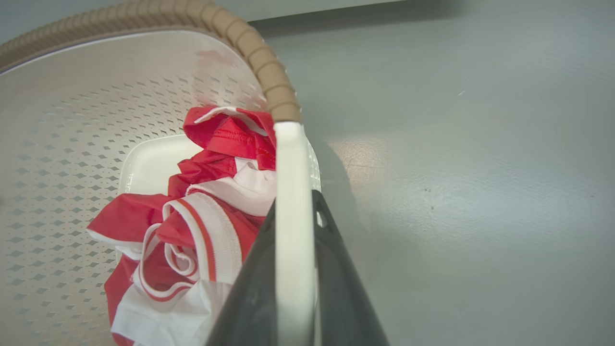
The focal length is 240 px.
Range to the spot at pixel (444, 135)? (in inches)
Answer:
About 8.0 inches
Based on this photo, what's the distance between the spot at pixel (409, 260) and the spot at pixel (538, 112)? (in inches)
Answer:
About 6.5 inches
Estimate the distance that separates the spot at pixel (369, 18) and the spot at pixel (463, 280). (in inches)
Answer:
About 10.0 inches
